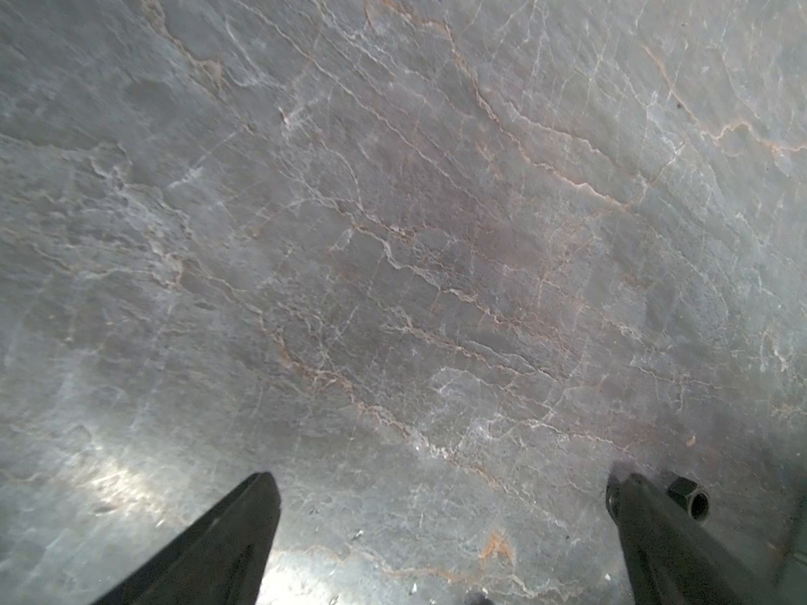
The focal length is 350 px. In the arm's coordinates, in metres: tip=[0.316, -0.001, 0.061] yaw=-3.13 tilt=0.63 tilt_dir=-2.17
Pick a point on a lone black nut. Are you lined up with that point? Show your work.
Lone black nut: at (689, 497)
Going straight down, the gripper lands at: (390, 435)
Gap right in the picture: about 0.167 m
Gap up in the picture: about -0.051 m
Picture right, in the arm's axes = (cos(yaw), sin(yaw)) = (cos(-3.13), sin(-3.13)) = (-1.000, -0.012)
Picture up, in the arm's axes = (-sin(yaw), cos(yaw)) = (0.012, -1.000)
Move = gap right * picture right + gap up * picture up = 0.167 * (-1.000, -0.012) + (-0.051) * (0.012, -1.000) = (-0.168, 0.049) m
Goal = tip + move = (0.316, -0.001) + (-0.168, 0.049) = (0.148, 0.048) m
Distance to move = sqrt((-0.168)^2 + 0.049^2) = 0.175 m
Lined up (within 0.02 m)? 0.175 >= 0.02, so no
